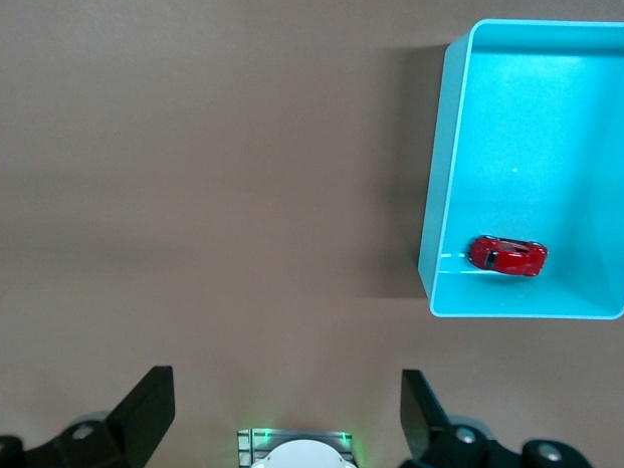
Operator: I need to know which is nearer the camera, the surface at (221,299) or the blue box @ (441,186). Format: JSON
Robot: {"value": "blue box @ (441,186)"}
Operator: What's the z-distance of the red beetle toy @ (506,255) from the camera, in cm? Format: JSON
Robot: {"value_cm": 50}
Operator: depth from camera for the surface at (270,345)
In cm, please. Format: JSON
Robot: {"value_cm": 59}
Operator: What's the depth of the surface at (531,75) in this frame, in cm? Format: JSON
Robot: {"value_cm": 46}
